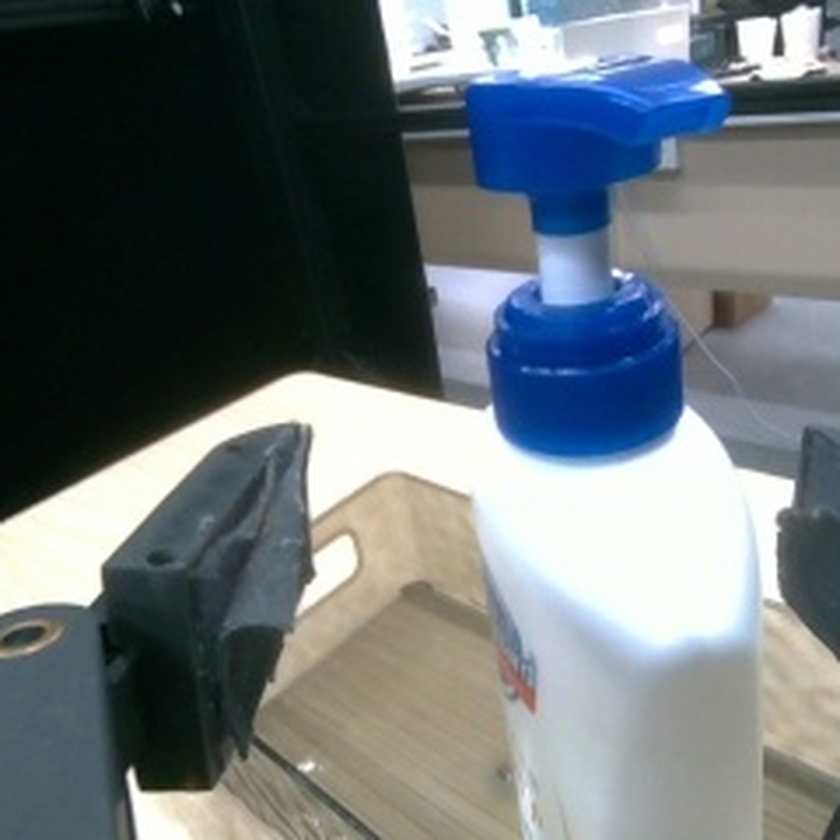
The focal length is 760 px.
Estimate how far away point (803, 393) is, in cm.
192.3
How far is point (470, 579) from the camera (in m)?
0.410
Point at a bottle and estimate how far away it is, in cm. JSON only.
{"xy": [610, 512], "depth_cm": 13.1}
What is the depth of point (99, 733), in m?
0.055
